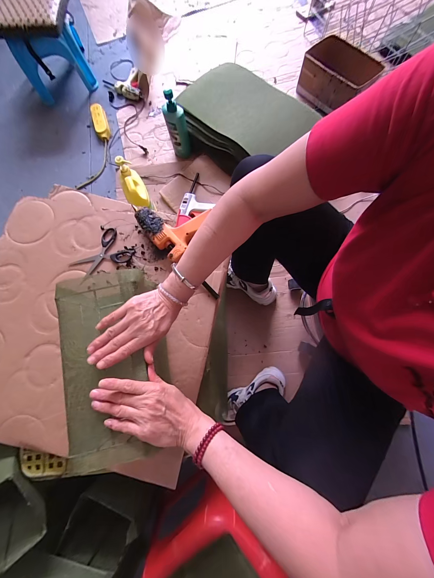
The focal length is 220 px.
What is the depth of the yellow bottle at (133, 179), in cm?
74.3
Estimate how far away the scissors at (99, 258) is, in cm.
53.3
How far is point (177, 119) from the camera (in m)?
0.84
